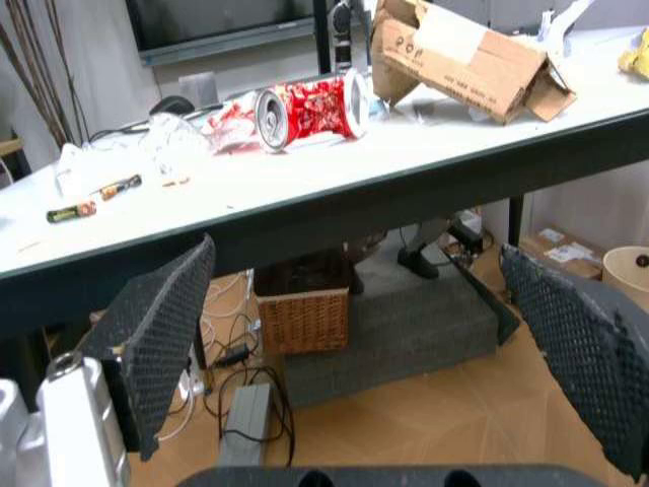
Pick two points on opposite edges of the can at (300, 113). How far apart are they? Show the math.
Real span ≈ 13.1 cm
Edge pixels: (256, 121), (368, 101)
Apparent span = sqrt((368 - 256)^2 + (121 - 101)^2) = 114 px
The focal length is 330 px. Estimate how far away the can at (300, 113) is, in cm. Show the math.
Depth = focal length * real span / apparent span = 330 * 13.1 / 114 = 37.9 cm
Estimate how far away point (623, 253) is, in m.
1.073
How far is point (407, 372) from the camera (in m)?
1.158
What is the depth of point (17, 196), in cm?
42.3
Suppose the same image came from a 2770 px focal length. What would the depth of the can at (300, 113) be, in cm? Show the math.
Depth = focal length * real span / apparent span = 2770 * 13.1 / 114 = 318.3 cm
